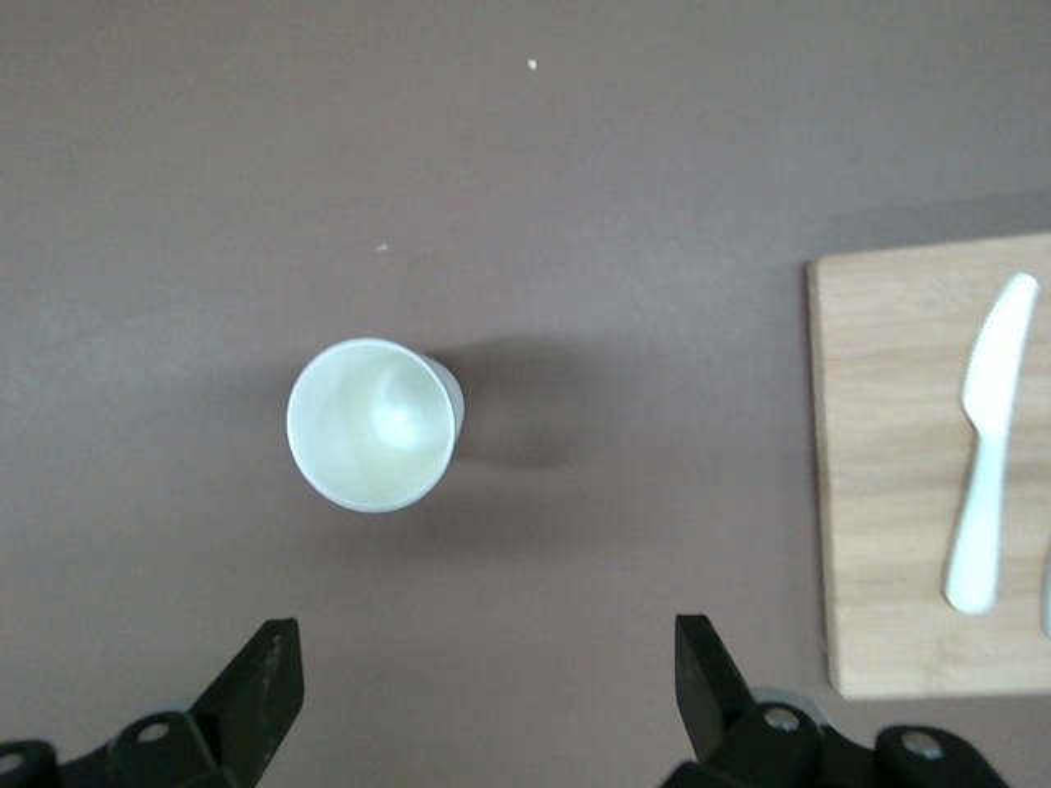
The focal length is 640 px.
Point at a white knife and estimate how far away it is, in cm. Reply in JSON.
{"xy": [989, 468], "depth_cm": 32.3}
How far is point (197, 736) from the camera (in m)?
0.103
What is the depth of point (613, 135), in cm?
33.7
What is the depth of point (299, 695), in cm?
14.9
